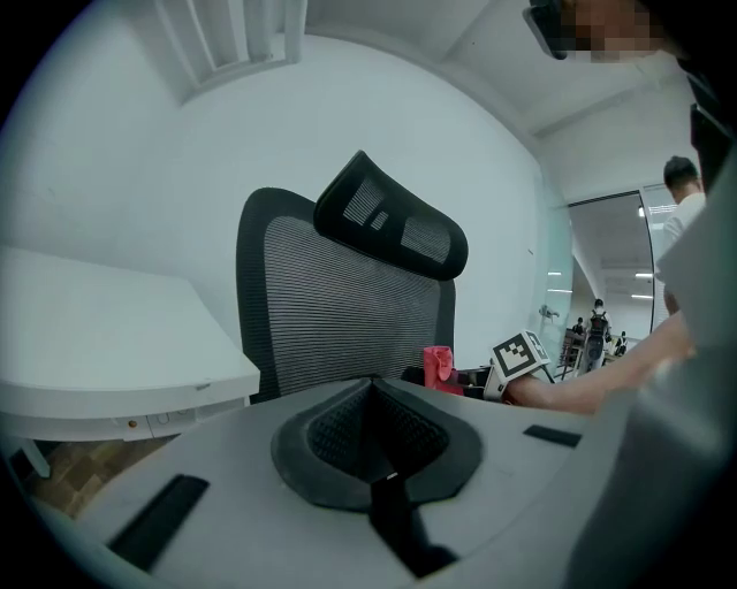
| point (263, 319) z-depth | 0.196 metres |
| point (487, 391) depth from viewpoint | 0.221 metres |
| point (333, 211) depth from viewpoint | 0.211 metres |
